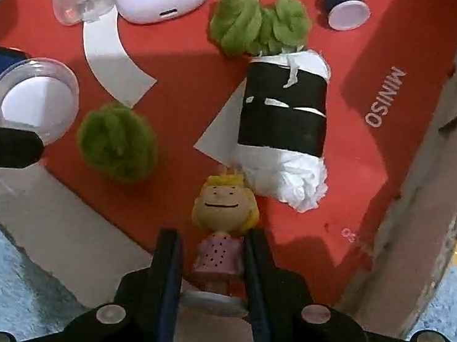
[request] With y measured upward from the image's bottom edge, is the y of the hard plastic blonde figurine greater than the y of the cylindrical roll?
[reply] no
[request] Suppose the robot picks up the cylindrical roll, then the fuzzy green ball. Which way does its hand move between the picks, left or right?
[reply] left
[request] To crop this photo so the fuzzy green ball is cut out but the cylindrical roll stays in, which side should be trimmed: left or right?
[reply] left
